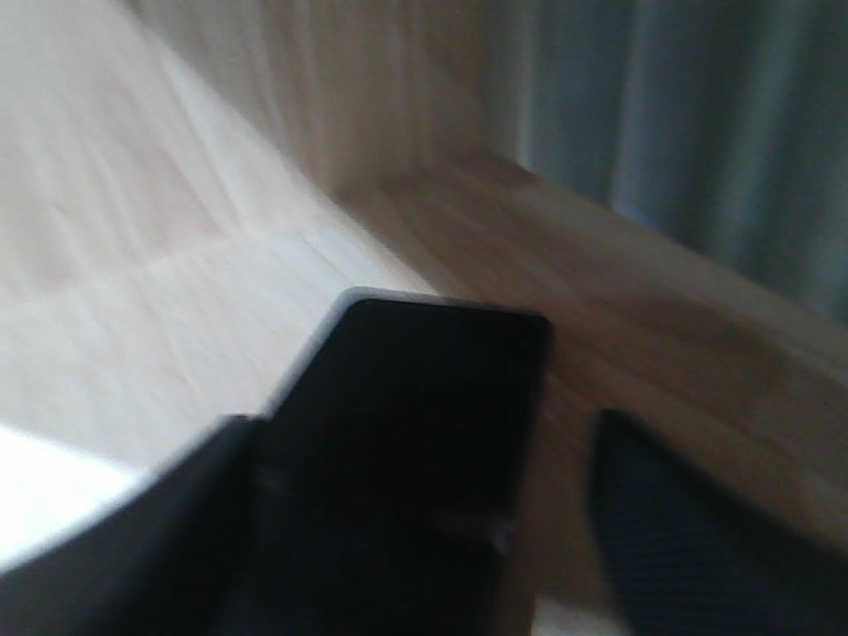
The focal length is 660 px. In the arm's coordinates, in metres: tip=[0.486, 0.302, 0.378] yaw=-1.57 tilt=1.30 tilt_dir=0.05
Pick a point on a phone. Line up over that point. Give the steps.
Phone: at (392, 444)
Going straight down, the gripper lands at: (451, 599)
Gap right in the image ≈ -0.016 m
Gap up in the image ≈ 0.048 m
Image right, in the arm's axes = (cos(yaw), sin(yaw)) = (cos(-1.57), sin(-1.57)) = (0.001, -1.000)
Image up, in the arm's axes = (-sin(yaw), cos(yaw)) = (1.000, 0.001)
Move = gap right × image right + gap up × image up = -0.016 × (0.001, -1.000) + 0.048 × (1.000, 0.001) = (0.048, 0.016) m
Target = tip + move = (0.486, 0.302) + (0.048, 0.016) = (0.534, 0.318) m
Length of the move = √(0.048² + 0.016²) = 0.051 m
Already lined up (within 0.02 m)? 0.051 ≥ 0.02, so no
